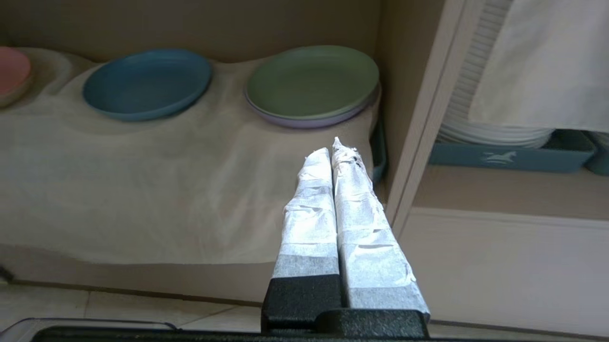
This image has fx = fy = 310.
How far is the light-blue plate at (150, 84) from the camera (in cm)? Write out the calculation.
Physical span ≈ 19.9 cm
Edges: (85, 100), (211, 70)
Span in the image = √((211 - 85)² + (100 - 70)²) = 130 px
Distance from the camera = focal length × physical span / span in the image = 310 × 19.9 / 130 = 47.5 cm
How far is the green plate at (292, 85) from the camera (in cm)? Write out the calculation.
Physical span ≈ 19.7 cm
Edges: (246, 91), (378, 74)
Span in the image = √((378 - 246)² + (91 - 74)²) = 133 px
Distance from the camera = focal length × physical span / span in the image = 310 × 19.7 / 133 = 45.9 cm
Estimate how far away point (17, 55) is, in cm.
54.5
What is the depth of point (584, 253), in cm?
47.3
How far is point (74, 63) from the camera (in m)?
0.587
